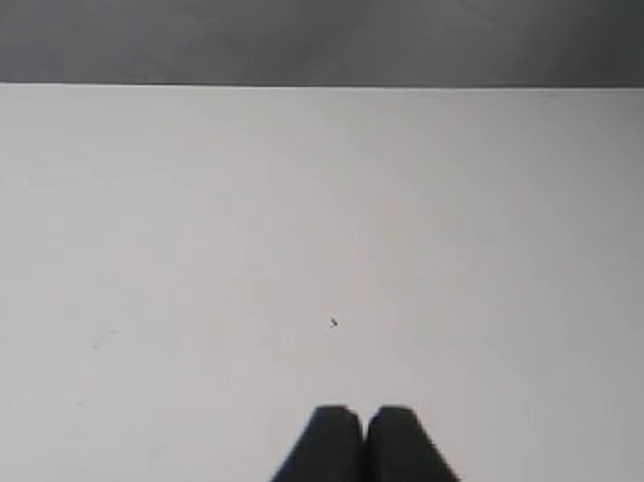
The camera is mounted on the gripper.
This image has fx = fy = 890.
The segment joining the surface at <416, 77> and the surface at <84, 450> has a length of 62.8 cm.
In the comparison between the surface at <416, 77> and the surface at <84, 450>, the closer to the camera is the surface at <84, 450>.
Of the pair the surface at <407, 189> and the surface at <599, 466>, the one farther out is the surface at <407, 189>.
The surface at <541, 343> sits 41.0 cm from the camera.
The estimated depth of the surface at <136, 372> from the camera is 39.7 cm.
